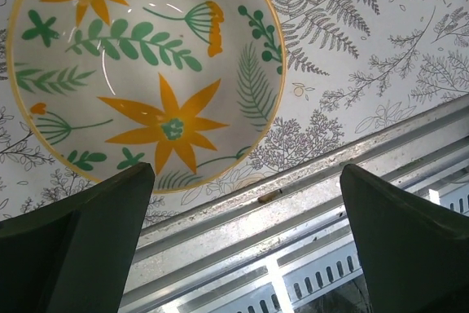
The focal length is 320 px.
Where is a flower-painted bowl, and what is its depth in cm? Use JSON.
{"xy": [146, 57], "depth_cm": 18.2}
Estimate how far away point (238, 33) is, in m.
0.173
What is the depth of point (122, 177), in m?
0.122
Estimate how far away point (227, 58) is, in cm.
18.8
